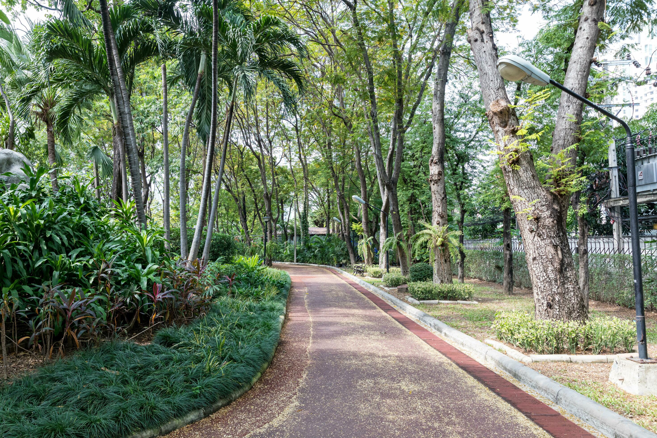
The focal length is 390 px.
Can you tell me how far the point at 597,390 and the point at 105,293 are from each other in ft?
19.6

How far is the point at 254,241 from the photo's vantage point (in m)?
32.4

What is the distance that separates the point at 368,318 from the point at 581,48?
6.64 m

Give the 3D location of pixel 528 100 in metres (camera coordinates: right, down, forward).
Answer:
(3.07, -1.82, 5.99)

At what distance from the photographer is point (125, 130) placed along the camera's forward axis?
303 inches

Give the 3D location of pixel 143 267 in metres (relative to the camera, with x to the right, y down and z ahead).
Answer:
(-2.99, 0.78, 6.29)

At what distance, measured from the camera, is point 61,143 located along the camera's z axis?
488 inches

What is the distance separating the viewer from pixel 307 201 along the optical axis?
32844mm

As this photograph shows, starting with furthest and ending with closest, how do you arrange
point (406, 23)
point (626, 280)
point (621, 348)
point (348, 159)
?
1. point (348, 159)
2. point (406, 23)
3. point (626, 280)
4. point (621, 348)

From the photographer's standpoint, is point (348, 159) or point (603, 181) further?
point (348, 159)

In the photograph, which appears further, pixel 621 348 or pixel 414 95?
pixel 414 95

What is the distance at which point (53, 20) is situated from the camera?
795cm

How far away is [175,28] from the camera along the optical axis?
9602 millimetres

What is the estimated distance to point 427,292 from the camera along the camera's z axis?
1074cm

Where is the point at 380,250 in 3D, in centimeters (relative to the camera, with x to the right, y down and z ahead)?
(223, 136, 1680)

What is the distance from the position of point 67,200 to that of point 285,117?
18919 mm

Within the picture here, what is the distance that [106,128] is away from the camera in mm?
21328

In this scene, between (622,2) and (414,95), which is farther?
(414,95)

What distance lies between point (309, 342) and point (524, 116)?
521 centimetres

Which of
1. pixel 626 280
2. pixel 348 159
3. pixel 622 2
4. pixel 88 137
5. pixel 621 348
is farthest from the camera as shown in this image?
pixel 348 159

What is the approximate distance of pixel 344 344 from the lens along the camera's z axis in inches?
264

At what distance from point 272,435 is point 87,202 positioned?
4.94 meters

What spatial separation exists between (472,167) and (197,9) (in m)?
13.1
